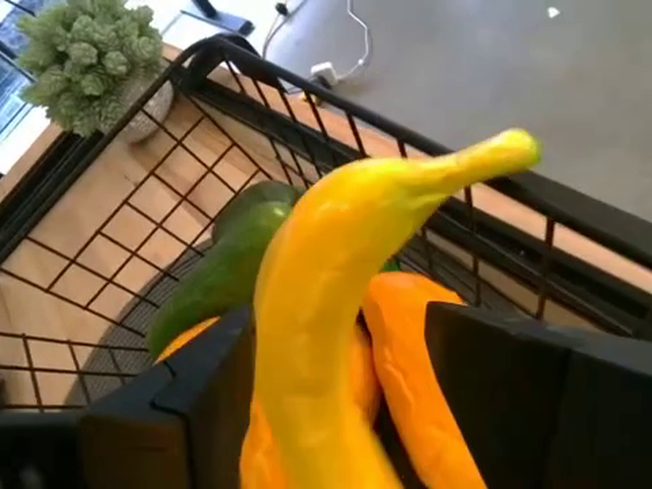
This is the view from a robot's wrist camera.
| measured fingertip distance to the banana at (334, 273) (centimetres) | 2.4 |
